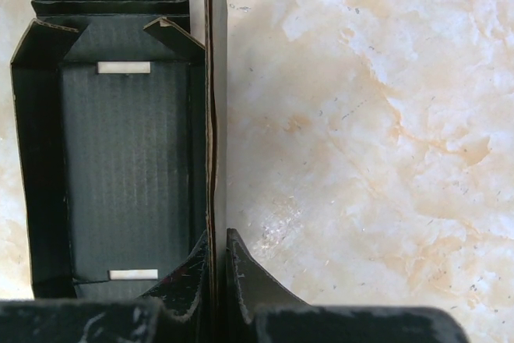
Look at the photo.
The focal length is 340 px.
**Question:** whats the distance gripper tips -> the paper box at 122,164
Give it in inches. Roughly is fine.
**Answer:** about 3 inches

